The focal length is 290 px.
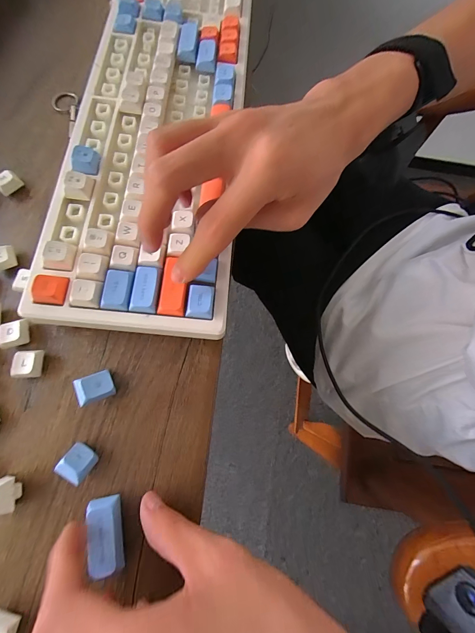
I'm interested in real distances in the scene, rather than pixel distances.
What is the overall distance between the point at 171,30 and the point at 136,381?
0.314 metres

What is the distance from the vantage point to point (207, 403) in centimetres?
20.7

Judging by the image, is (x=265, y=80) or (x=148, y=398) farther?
(x=265, y=80)

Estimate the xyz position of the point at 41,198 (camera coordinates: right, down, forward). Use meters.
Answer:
(-0.171, -0.103, 0.235)

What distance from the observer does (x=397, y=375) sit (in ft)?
1.168

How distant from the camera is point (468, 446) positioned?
1.058 feet

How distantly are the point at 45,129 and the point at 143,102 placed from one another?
0.104m

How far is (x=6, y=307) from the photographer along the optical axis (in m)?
0.215

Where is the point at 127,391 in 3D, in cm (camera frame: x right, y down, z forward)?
(-7.8, 5.1, 20.5)

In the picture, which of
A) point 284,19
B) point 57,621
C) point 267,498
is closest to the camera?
point 57,621

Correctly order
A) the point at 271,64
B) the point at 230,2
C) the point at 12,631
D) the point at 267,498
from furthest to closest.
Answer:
the point at 267,498 → the point at 271,64 → the point at 230,2 → the point at 12,631

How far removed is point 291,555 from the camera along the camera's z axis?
0.835m

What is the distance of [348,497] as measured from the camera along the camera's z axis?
465mm

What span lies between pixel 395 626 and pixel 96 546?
0.989 m

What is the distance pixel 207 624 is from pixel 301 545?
892 mm

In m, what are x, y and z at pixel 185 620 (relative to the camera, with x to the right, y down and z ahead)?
(-0.021, 0.117, 0.124)

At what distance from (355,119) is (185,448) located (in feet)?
0.781

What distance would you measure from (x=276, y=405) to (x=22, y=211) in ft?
2.794

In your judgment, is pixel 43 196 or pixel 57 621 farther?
pixel 43 196

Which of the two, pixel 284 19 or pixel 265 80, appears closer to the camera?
pixel 284 19

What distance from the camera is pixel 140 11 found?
0.849 feet

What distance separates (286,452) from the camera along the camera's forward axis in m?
0.910

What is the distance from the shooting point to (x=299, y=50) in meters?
0.528
